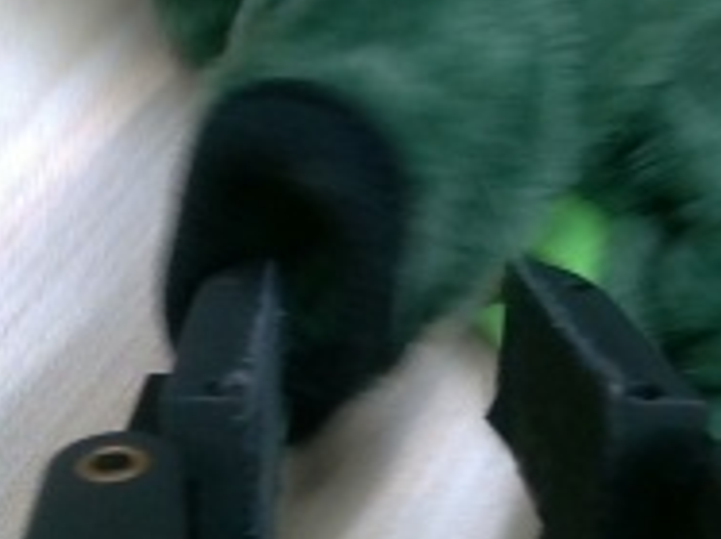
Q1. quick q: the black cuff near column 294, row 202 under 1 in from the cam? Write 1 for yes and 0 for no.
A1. 0

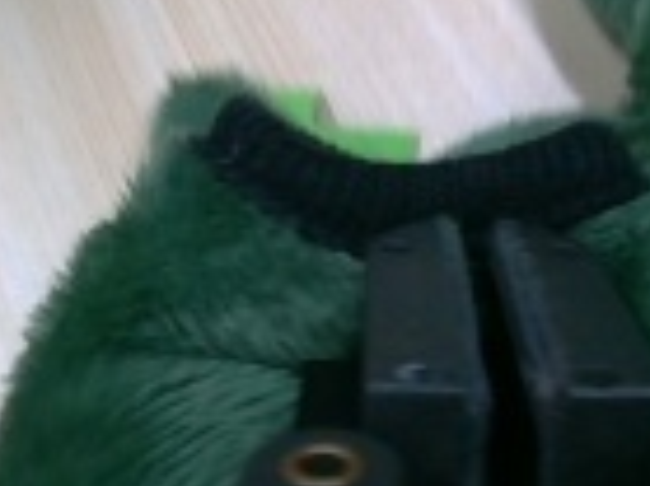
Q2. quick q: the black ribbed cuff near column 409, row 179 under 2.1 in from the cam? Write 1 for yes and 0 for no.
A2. 0

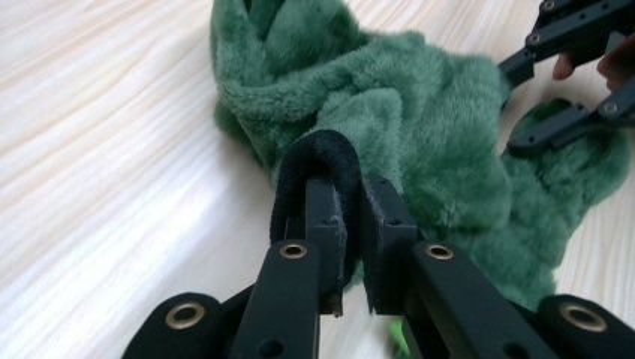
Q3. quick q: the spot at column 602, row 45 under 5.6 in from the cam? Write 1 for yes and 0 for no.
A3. 0

